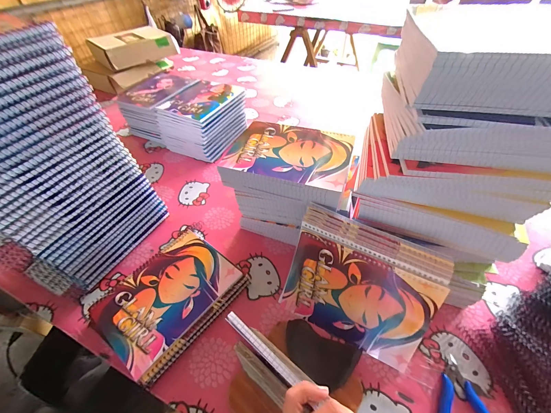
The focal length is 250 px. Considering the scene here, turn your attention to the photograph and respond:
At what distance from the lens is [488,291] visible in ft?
1.419

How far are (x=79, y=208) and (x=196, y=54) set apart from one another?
118.2cm

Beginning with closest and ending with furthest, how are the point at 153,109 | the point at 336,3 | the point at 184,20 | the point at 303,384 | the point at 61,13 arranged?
1. the point at 303,384
2. the point at 153,109
3. the point at 61,13
4. the point at 184,20
5. the point at 336,3

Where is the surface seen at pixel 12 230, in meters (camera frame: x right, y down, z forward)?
(-0.337, 0.031, 0.323)

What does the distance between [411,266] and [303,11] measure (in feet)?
7.957

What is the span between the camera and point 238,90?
0.705 meters

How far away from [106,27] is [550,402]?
198.4cm

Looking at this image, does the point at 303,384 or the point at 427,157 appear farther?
the point at 427,157

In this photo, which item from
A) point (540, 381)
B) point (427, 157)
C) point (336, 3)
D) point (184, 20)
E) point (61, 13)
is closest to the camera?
point (427, 157)

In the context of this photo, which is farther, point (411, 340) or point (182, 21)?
point (182, 21)

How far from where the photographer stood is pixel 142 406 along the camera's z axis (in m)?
0.939

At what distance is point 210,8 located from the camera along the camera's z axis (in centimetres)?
178.0

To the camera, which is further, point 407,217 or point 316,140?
point 316,140

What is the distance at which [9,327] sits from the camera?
80.3cm

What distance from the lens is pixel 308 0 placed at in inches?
81.15

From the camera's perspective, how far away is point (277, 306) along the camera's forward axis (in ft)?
1.377

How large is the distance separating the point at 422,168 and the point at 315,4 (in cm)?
242.0

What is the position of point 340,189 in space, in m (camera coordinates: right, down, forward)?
(0.093, -0.024, 0.362)

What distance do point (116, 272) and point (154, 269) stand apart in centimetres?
9.2

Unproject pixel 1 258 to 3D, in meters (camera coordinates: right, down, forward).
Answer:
(-0.345, 0.065, 0.319)

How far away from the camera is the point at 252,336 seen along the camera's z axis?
0.832 ft

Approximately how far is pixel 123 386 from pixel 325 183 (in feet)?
3.647

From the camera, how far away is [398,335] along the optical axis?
35.1cm
